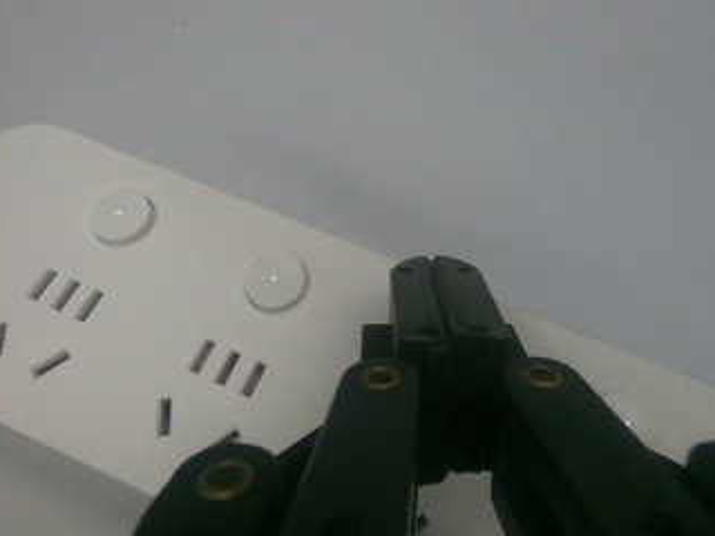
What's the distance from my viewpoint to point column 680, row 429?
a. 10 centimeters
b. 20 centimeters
a.

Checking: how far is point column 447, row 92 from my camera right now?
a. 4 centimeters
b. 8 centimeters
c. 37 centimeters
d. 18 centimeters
d.

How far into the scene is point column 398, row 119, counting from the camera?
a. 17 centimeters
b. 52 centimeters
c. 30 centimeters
a.

